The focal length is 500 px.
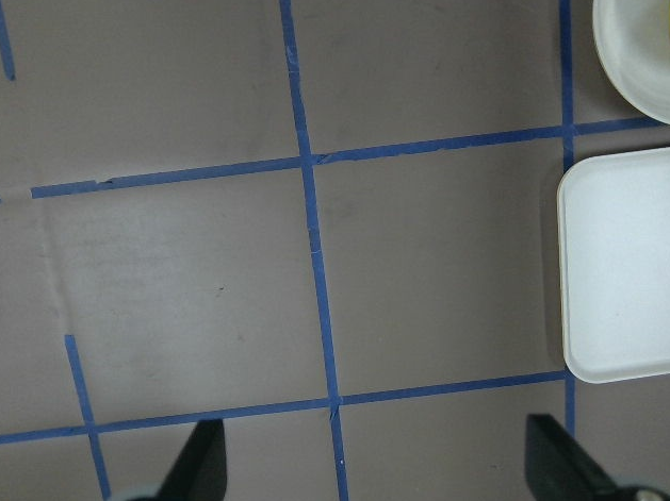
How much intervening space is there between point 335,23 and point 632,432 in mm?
500

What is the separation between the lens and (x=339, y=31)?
0.422 m

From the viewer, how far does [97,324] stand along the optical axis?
475 millimetres

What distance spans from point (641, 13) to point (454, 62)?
0.539ft

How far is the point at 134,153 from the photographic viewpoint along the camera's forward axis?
1.446 feet

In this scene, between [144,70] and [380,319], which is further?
[380,319]

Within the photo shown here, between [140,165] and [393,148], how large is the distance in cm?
22.7

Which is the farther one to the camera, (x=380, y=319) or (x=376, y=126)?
(x=380, y=319)

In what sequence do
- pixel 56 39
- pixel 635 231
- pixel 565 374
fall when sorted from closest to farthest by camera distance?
pixel 56 39 → pixel 635 231 → pixel 565 374

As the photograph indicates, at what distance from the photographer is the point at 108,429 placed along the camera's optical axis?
1.637 feet

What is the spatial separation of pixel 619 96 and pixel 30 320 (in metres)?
0.582

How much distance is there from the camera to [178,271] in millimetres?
465

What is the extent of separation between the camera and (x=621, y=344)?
488 mm

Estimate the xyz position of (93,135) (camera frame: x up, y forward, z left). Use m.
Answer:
(0.101, 0.436, 0.213)

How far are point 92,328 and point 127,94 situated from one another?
8.73 inches

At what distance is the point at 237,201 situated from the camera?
17.81 inches

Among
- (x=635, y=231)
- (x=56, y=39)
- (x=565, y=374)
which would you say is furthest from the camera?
(x=565, y=374)

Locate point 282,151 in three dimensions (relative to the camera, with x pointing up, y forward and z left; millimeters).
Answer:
(89, 443, 47)

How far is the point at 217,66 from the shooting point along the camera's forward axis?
427 mm

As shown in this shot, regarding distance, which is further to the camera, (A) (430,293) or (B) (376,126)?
(A) (430,293)

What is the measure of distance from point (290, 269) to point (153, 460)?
0.811 feet

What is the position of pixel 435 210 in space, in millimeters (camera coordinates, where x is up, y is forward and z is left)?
(37, 458, -92)

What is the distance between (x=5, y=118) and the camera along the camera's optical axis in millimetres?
431
